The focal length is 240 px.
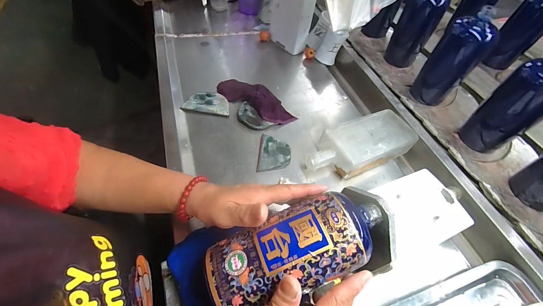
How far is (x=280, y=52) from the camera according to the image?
2.254 feet

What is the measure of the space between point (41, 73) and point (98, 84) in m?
0.287

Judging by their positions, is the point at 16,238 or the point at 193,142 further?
the point at 193,142

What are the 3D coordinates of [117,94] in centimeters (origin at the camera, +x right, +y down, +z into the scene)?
(-84.9, -32.2, 133.6)

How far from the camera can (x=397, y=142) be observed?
1.476ft

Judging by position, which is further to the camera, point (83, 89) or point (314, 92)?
point (83, 89)

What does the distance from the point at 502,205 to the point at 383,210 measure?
0.298 metres

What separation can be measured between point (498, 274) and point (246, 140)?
0.443 m

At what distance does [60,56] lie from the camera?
126.7 centimetres

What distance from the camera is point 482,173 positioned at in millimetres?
451

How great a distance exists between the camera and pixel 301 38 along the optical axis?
2.154 ft

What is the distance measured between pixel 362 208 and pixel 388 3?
0.464 metres

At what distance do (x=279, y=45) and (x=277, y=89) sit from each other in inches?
7.67

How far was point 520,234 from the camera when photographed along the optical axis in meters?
0.380

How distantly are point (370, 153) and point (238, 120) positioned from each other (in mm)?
259

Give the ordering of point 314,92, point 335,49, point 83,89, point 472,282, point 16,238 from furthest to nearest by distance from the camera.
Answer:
point 83,89 → point 335,49 → point 314,92 → point 472,282 → point 16,238

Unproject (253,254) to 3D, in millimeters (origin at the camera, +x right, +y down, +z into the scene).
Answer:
(-17, 96, 230)

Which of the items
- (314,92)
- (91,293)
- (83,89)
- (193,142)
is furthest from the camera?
(83,89)

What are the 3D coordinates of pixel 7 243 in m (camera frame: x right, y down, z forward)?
(-0.181, 0.062, 0.166)

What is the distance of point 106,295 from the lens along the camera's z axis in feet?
0.713

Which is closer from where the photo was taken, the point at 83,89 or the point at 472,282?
the point at 472,282

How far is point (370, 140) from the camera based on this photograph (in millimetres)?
444

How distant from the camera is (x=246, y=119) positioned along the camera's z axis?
49.1cm
